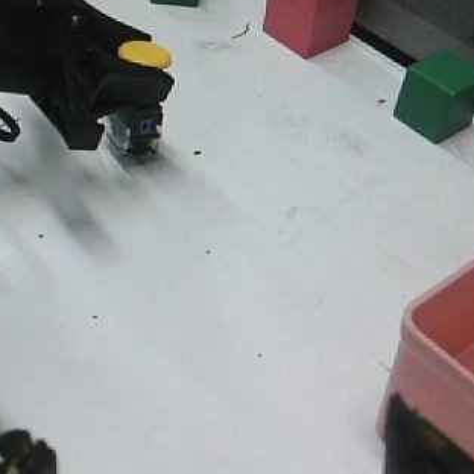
If this photo were cut into a left photo and a right photo, which one, right or left, would the red cube at (312, 2) mostly fit into?
Right
To make the red cube at (312, 2)'s bounding box enclose the green cube at (442, 87) as well, do you extend it on the left or right side?
Right
Is the green cube at (442, 87) closer to the left or right edge of the photo?
Right
